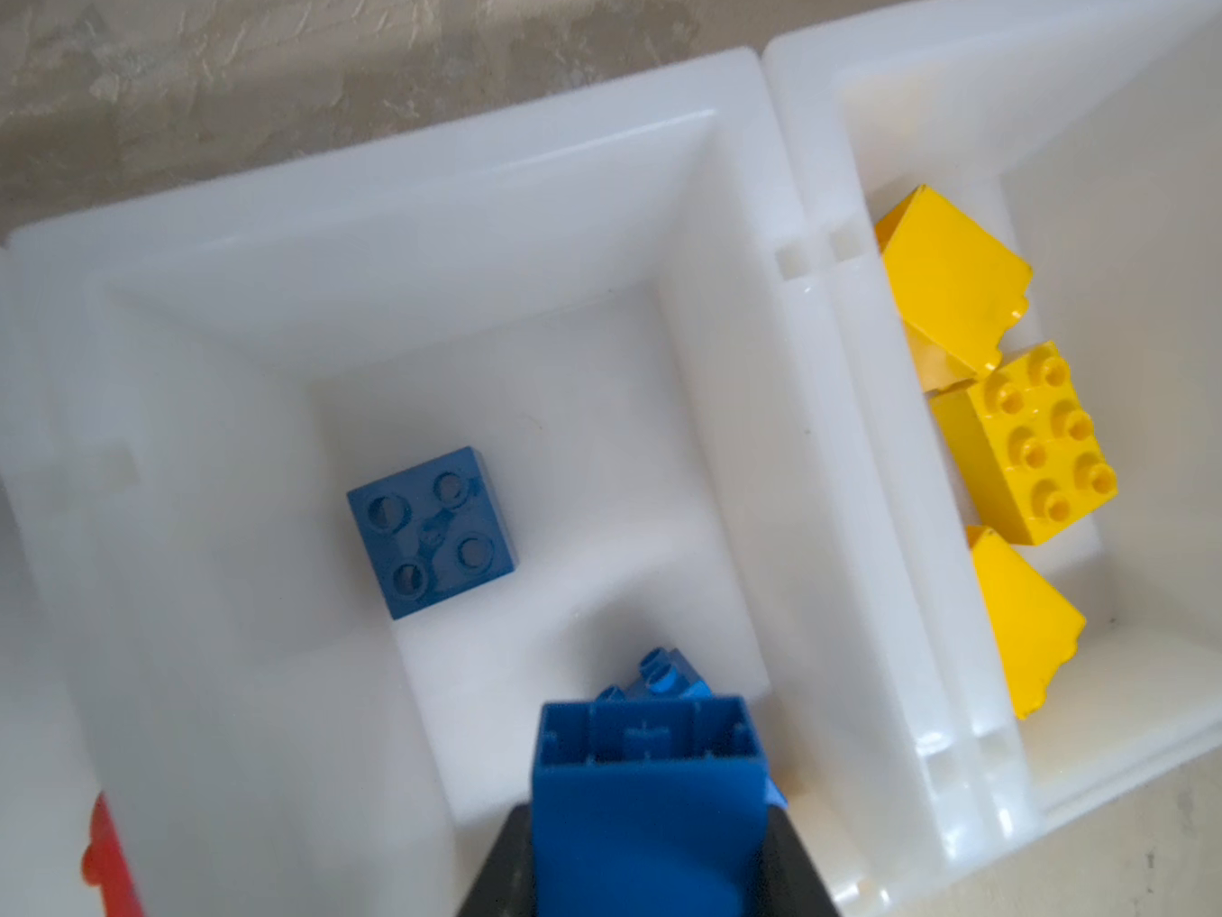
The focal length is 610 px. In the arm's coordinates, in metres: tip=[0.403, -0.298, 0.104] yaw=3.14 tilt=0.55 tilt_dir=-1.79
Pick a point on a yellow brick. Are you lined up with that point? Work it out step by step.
Yellow brick: at (960, 279)
Where the gripper would land: (653, 848)
Offset right in the picture: about 0.088 m
Offset up in the picture: about 0.108 m
Picture right, in the arm's axes = (cos(yaw), sin(yaw)) = (cos(3.14), sin(3.14)) = (-1.000, 0.002)
Picture up, in the arm's axes = (-sin(yaw), cos(yaw)) = (-0.002, -1.000)
Move = offset right * picture right + offset up * picture up = 0.088 * (-1.000, 0.002) + 0.108 * (-0.002, -1.000) = (-0.088, -0.108) m
Goal = tip + move = (0.403, -0.298) + (-0.088, -0.108) = (0.315, -0.406) m
Length of the move = sqrt((-0.088)^2 + (-0.108)^2) = 0.139 m
Lined up (within 0.02 m)? 0.139 >= 0.02, so no
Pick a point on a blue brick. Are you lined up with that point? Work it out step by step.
Blue brick: at (425, 512)
Where the gripper would land: (653, 848)
Offset right in the picture: about -0.048 m
Offset up in the picture: about 0.052 m
Picture right, in the arm's axes = (cos(yaw), sin(yaw)) = (cos(3.14), sin(3.14)) = (-1.000, 0.002)
Picture up, in the arm's axes = (-sin(yaw), cos(yaw)) = (-0.002, -1.000)
Move = offset right * picture right + offset up * picture up = -0.048 * (-1.000, 0.002) + 0.052 * (-0.002, -1.000) = (0.048, -0.052) m
Goal = tip + move = (0.403, -0.298) + (0.048, -0.052) = (0.451, -0.350) m
Length of the move = sqrt(0.048^2 + (-0.052)^2) = 0.071 m
Lined up (within 0.02 m)? 0.071 >= 0.02, so no
